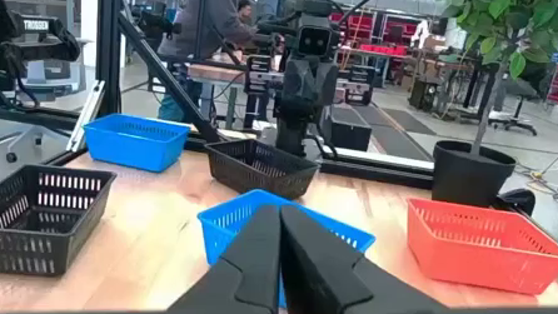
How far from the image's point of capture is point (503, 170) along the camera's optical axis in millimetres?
632

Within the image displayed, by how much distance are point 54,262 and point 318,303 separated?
35.2 cm

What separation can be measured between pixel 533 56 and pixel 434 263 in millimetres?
350

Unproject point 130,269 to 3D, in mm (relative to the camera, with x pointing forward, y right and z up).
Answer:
(392, -147, -112)

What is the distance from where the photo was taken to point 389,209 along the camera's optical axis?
65.4 cm

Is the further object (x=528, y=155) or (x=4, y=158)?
(x=528, y=155)

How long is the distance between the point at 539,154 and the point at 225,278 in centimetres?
535.2

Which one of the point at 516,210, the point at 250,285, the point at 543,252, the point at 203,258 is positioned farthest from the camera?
the point at 516,210

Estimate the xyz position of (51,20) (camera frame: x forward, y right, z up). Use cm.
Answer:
(92.5, -54.2, 32.6)

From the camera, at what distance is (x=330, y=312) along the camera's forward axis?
0.070 meters

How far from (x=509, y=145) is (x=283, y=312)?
505.6cm

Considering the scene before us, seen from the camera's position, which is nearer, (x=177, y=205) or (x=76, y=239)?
(x=76, y=239)

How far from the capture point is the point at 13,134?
9.226 feet

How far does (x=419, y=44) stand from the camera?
4.393 meters

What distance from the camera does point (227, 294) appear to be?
0.060m

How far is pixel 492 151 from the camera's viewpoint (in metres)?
0.713

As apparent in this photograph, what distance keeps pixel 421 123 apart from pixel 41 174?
4.313m

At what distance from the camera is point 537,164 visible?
4.465 metres

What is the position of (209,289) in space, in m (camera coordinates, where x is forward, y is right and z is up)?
(0.061, -0.011, -0.020)

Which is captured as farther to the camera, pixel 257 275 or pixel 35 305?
pixel 35 305

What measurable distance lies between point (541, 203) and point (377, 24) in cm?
235.0

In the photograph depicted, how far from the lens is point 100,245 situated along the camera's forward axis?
0.423 metres

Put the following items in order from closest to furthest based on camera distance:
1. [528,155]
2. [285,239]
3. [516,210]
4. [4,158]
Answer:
[285,239], [516,210], [4,158], [528,155]
